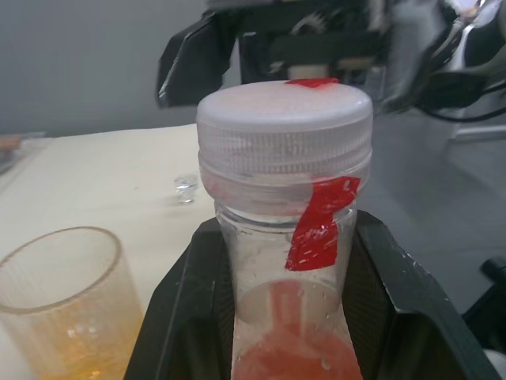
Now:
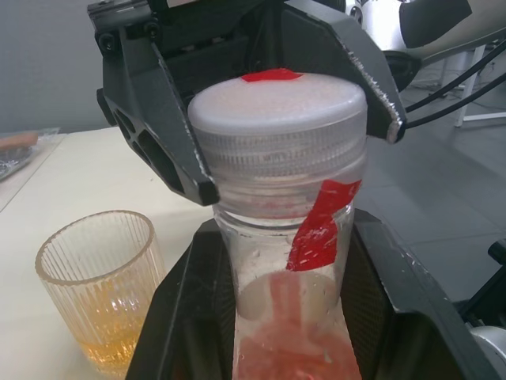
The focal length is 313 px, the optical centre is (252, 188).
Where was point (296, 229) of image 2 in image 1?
moved
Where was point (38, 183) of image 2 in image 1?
[19, 189]
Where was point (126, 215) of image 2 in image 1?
[97, 232]
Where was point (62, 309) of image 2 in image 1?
[15, 338]
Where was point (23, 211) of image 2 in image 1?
out of view
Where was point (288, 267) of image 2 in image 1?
moved
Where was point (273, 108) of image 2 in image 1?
moved
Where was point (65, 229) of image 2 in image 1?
[29, 246]
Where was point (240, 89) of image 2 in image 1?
moved
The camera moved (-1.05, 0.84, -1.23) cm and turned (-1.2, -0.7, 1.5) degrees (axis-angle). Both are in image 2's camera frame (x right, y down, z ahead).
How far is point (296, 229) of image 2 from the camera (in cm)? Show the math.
Same point in image 1: it moved, so can't triangulate
Depth by eye ≈ 6.1 cm
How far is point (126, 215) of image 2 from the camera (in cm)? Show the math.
Same point in image 1: (97, 232)
Lens distortion: small
Corrected for the turn = (97, 232) rotated by (1.2, 0.7, -1.5) degrees = (103, 229)
Parallax in x = 103 - 126 = -23 px
Pixels from centre = 103 - 252 = -149 px
Depth = (focal length · move right - pixels from centre · move ahead) / parallax = (313 · (-1.05) - (-149) · (-1.23)) / (-23) = (-328.65 - 183.27) / (-23) = -511.92 / (-23) = 22.3 cm
